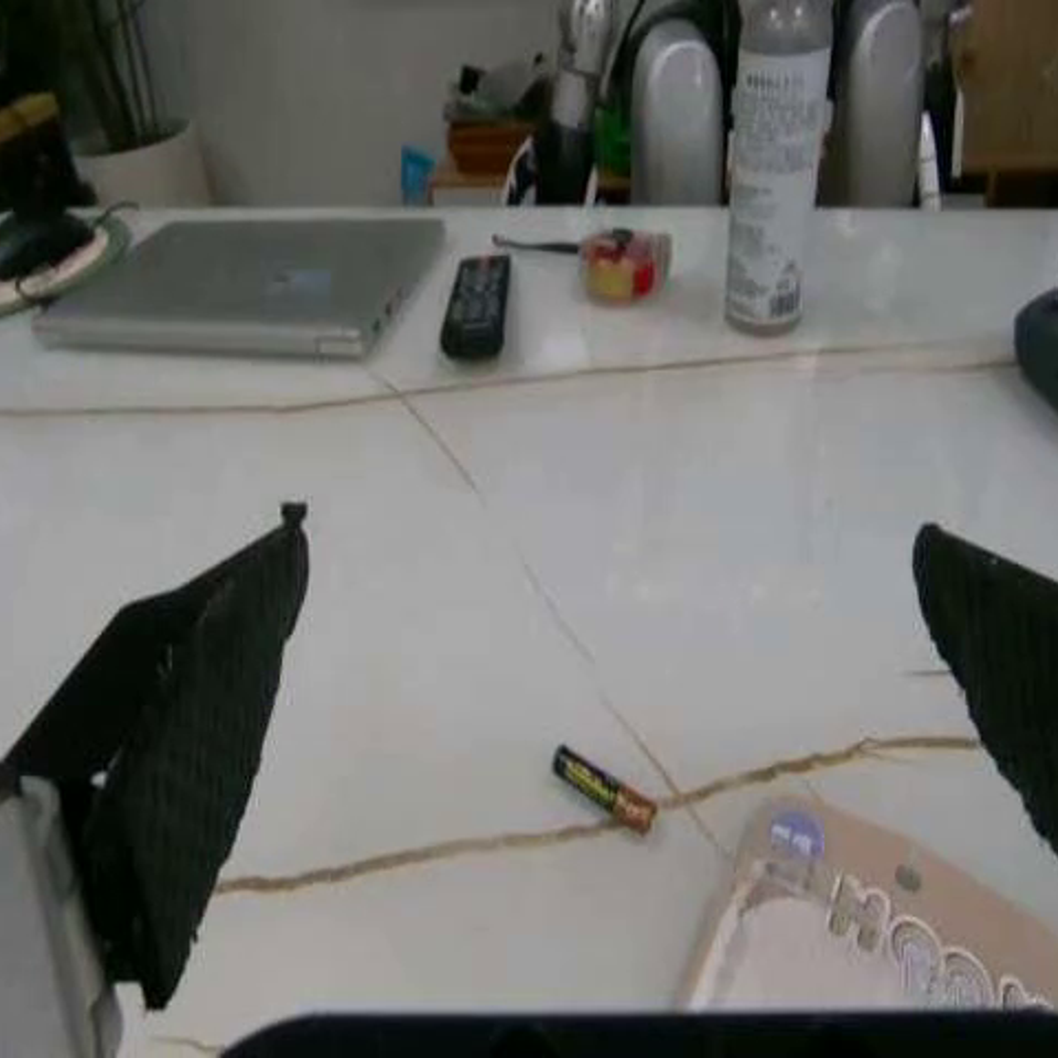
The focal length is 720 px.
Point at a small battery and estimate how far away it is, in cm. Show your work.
Pixel: (602, 790)
Opposite edges: (553, 759), (651, 822)
Apparent span = √((651 − 553)² + (822 − 759)²) = 117 px
Real span ≈ 4.2 cm
Depth = focal length × real span / apparent span = 720 × 4.2 / 117 = 25.8 cm
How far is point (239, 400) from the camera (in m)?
0.512
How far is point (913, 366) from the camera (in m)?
0.461
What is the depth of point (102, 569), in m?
0.402
